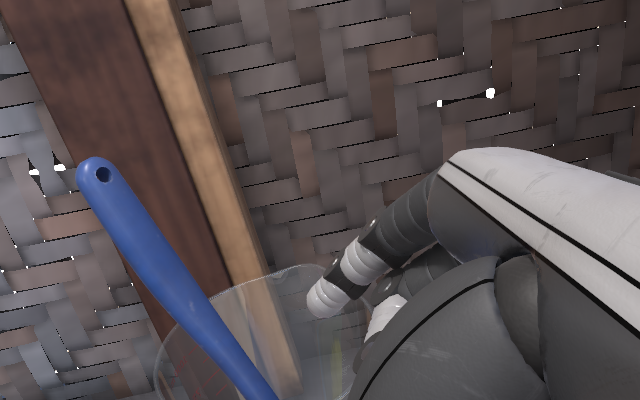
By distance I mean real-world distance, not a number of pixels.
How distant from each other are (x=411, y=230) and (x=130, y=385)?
44.1cm

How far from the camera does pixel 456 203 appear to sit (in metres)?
0.11

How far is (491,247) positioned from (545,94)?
38.0cm

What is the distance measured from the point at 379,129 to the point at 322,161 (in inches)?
2.08

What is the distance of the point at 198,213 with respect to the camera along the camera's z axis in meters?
0.38

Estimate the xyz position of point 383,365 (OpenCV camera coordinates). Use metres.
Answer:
(0.011, 0.028, 0.088)

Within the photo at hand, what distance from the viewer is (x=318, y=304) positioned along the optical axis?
0.642 feet

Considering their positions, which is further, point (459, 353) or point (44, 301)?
point (44, 301)

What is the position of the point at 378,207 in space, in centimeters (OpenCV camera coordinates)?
(5.1, 0.6, 45.2)

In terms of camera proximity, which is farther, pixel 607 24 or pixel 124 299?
pixel 124 299

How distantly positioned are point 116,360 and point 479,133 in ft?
1.27

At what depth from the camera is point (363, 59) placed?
1.299 ft

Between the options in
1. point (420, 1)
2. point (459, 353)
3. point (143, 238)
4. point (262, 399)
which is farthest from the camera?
point (420, 1)

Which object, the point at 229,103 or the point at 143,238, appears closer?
the point at 143,238

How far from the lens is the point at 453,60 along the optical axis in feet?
1.33

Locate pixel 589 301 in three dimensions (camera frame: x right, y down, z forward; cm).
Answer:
(3.4, 1.3, 6.6)

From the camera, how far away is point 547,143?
45.0 cm

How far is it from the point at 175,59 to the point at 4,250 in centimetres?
22.6

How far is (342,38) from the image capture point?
38.9 centimetres

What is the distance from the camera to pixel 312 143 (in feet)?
1.38

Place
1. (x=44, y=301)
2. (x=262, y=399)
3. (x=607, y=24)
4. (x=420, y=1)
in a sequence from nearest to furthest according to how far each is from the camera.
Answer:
1. (x=262, y=399)
2. (x=420, y=1)
3. (x=607, y=24)
4. (x=44, y=301)

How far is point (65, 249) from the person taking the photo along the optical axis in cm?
43.0

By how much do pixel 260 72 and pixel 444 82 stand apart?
0.14 m
